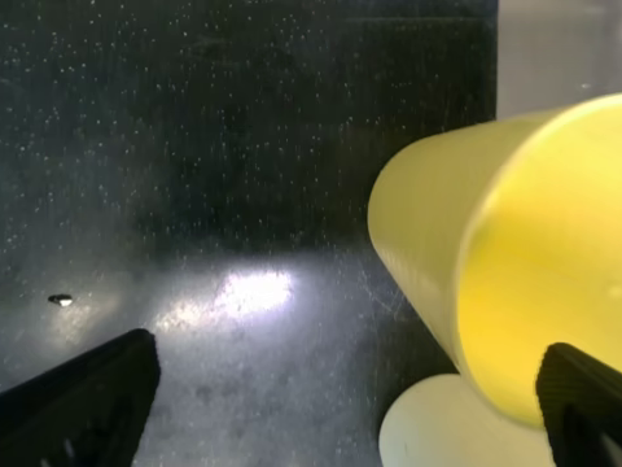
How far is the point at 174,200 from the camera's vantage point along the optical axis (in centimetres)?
14.6

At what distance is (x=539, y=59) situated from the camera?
0.169 meters

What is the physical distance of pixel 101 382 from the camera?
0.074 meters

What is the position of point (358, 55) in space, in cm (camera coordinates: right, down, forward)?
(1.7, -6.5, 15.2)

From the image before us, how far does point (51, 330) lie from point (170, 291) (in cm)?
4.0

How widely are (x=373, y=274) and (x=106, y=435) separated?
0.369 ft

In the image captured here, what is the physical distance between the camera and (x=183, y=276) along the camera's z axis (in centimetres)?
15.2

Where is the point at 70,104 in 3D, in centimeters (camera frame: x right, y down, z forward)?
(-7.5, -4.0, 13.4)

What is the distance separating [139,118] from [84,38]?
28 mm

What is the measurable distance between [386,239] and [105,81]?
103 mm

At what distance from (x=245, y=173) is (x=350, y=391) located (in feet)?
0.330

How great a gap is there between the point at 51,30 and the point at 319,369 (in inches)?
5.87

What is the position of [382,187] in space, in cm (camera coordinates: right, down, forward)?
(2.5, -1.6, 14.5)

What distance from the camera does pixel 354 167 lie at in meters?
0.159

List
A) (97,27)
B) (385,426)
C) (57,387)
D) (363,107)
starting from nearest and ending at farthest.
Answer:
(57,387)
(97,27)
(363,107)
(385,426)

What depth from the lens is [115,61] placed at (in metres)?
0.134

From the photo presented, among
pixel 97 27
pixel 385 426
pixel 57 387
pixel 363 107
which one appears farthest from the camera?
pixel 385 426

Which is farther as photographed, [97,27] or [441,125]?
[441,125]

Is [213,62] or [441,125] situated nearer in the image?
[213,62]

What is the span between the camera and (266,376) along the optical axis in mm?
167

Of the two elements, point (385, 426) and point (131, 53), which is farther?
point (385, 426)

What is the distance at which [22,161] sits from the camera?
134 mm

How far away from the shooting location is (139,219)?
14.5cm
